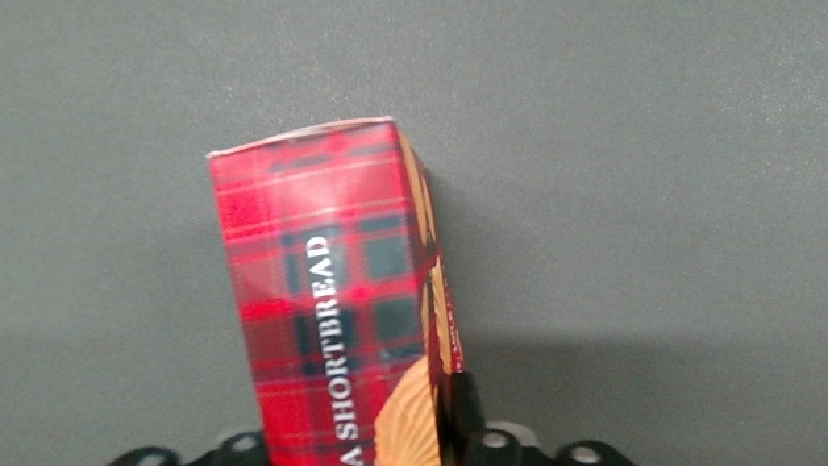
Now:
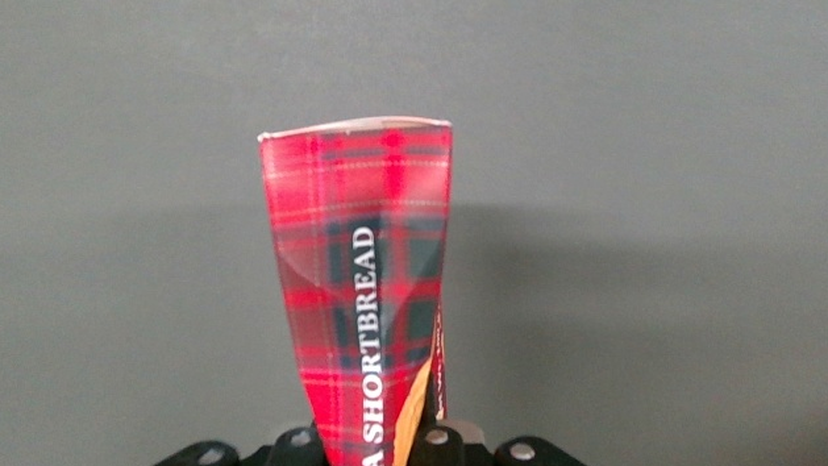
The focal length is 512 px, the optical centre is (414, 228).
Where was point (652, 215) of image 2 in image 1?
out of view
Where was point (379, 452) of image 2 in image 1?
moved
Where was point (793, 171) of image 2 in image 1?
out of view
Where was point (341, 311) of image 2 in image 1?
moved
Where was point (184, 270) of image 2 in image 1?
[30, 450]
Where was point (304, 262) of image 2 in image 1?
moved
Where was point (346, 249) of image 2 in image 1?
moved
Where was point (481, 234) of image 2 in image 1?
[565, 389]
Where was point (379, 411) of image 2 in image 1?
moved
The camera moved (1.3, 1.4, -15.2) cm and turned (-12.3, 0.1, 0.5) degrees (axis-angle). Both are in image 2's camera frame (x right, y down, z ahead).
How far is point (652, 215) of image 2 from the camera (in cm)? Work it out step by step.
In image 1: out of view, so can't triangulate
Depth by eye ≈ 36.0 cm
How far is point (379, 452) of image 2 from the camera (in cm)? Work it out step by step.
In image 1: it moved, so can't triangulate
Depth by eye ≈ 10.1 cm
